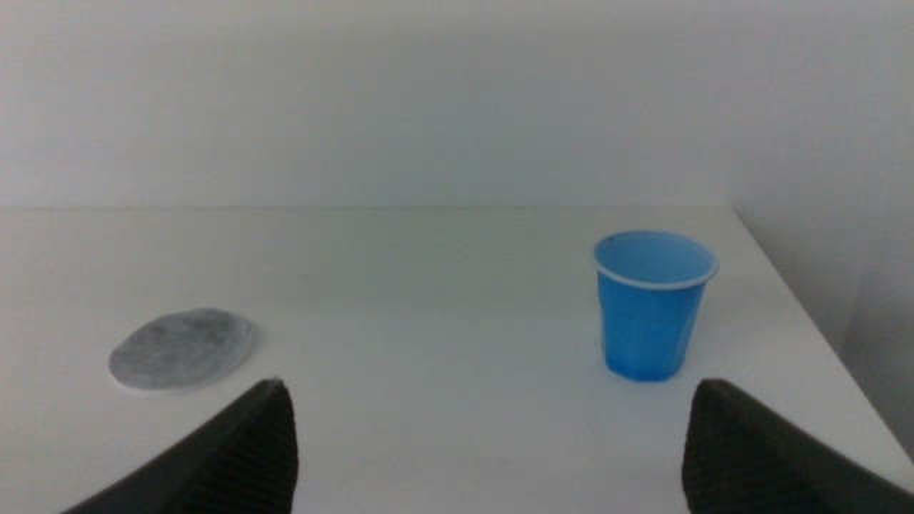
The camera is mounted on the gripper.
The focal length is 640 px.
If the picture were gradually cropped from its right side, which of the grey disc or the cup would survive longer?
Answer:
the grey disc
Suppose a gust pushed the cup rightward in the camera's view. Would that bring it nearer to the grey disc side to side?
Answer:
no
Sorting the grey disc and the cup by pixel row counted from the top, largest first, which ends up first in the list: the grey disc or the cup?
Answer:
the grey disc
